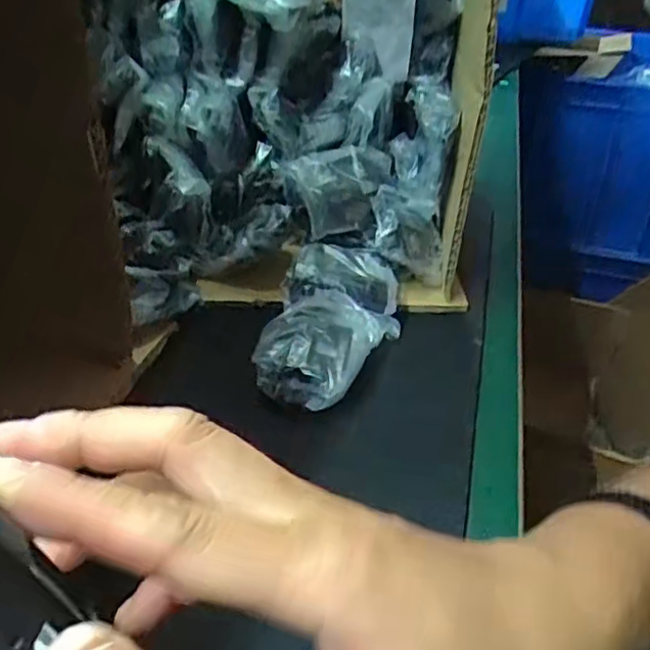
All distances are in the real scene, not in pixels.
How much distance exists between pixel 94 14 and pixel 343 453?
14.15 inches

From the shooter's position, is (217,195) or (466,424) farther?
(217,195)

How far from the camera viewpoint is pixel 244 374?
401 millimetres

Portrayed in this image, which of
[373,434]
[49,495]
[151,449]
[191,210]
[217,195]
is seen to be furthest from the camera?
[217,195]

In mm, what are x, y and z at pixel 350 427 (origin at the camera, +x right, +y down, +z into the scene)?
(15, 61, 395)

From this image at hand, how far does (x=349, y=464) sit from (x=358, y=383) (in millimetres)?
52

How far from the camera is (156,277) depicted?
16.70 inches

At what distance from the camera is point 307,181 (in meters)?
0.466

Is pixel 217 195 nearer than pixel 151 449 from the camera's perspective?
No

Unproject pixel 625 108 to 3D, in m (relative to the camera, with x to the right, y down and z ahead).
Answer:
(0.584, -0.419, 1.298)

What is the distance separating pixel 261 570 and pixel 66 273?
0.291 meters

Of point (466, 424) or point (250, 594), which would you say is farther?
point (466, 424)

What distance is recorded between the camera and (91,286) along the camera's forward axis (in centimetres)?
37.6

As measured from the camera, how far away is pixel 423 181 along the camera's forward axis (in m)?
0.473

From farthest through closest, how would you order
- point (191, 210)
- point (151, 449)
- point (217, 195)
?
point (217, 195) > point (191, 210) > point (151, 449)

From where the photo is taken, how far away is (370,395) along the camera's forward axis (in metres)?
0.391

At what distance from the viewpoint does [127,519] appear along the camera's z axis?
136 mm

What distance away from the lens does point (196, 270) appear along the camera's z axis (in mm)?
477

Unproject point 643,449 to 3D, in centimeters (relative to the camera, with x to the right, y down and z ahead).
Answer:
(60.3, 23.5, 126.7)

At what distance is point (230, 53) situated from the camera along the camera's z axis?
0.479m

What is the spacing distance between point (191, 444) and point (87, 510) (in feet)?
0.112

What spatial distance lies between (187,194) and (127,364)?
0.419 ft
